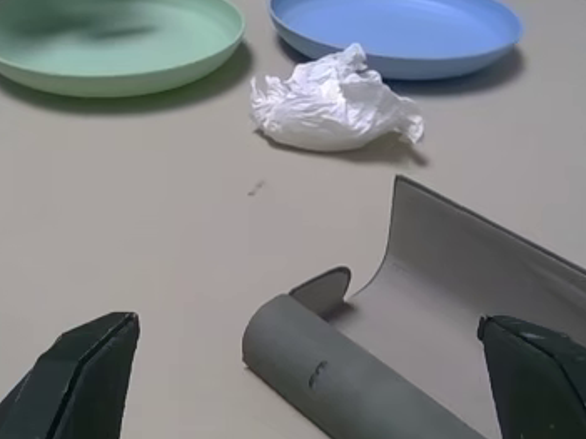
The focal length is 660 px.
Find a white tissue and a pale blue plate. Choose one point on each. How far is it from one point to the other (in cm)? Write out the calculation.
White tissue: at (333, 107), depth: about 36.2 cm
Pale blue plate: at (421, 29), depth: about 52.7 cm
Difference in the image plane: about 14.2 cm
Depth difference = 52.7 - 36.2 = 16.5 cm
Straight-line distance = sqrt(difference in the image plane^2 + depth difference^2) = sqrt(14.2^2 + 16.5^2) = 21.8 cm
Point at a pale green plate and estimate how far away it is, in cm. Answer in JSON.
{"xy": [79, 37], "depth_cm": 49.3}
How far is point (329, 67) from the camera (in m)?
0.373
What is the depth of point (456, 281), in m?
0.268
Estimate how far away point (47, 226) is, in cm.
31.0
